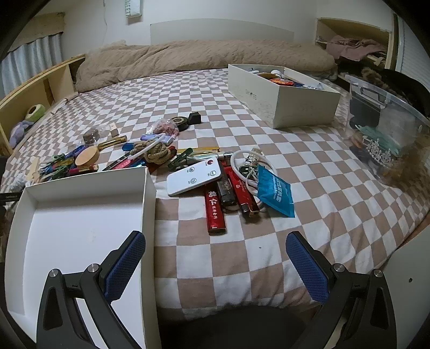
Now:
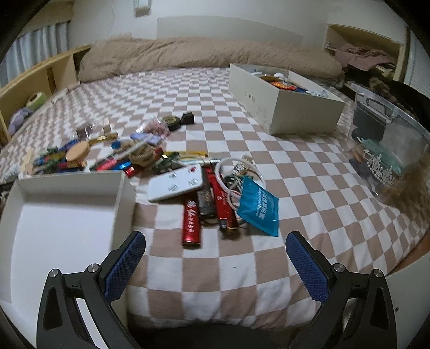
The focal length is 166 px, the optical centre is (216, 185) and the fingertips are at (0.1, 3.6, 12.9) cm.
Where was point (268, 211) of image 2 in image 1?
[283, 195]
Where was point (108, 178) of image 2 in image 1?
[132, 174]
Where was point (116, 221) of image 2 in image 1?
[143, 214]
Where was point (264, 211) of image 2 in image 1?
[280, 194]
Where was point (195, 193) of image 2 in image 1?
[214, 183]
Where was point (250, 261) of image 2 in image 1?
[273, 240]
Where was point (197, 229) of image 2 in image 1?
[220, 215]
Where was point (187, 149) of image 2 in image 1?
[198, 146]
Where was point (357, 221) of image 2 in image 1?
[363, 200]
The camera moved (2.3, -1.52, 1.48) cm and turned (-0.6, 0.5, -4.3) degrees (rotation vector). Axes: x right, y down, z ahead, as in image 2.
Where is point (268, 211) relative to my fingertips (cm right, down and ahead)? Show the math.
Same point in image 1: (283, 195)
Lens distortion: small
Corrected for the turn = (283, 195) rotated by (0.6, -0.5, 4.3) degrees = (280, 198)
Shift in y = 198 - 211 = -13 px
Pixels from centre = 198 - 185 = 13 px
Depth = (focal length * move down - pixels from centre * move ahead) / shift = (166 * (-1.52) - 13 * 1.48) / (-13) = (-252.32 - 19.24) / (-13) = -271.56 / (-13) = 20.9 cm
Right of the camera ~ 6.7 cm
Down from the camera ~ 3.4 cm
Offset = (right, down, depth) - fingertips = (6.7, 3.4, 20.9) - (0.1, 3.6, 12.9) = (6.6, -0.2, 8.0) cm
If I closed now, would that point be between the fingertips? no
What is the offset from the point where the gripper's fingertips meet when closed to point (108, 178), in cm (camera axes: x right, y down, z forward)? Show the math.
Same point in image 1: (132, 174)
Lens distortion: too large to triangulate
Estimated depth ~ 17.9 cm
Right of the camera ~ -13.7 cm
Down from the camera ~ -0.8 cm
Offset = (right, down, depth) - fingertips = (-13.7, -0.8, 17.9) - (0.1, 3.6, 12.9) = (-13.8, -4.4, 5.0) cm
If I closed now, would that point be between the fingertips? no
